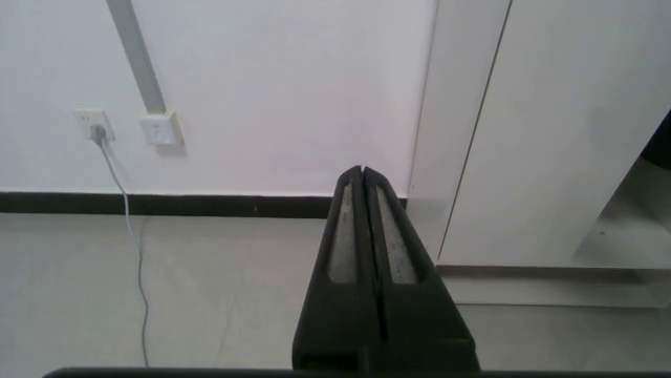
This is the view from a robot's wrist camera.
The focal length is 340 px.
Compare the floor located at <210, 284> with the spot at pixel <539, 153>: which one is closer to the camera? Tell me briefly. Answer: It looks like the spot at pixel <539, 153> is nearer.
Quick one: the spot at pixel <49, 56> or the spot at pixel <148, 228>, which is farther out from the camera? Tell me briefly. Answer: The spot at pixel <148, 228> is the farther one.
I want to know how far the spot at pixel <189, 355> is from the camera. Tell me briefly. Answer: Around 28.2 inches.
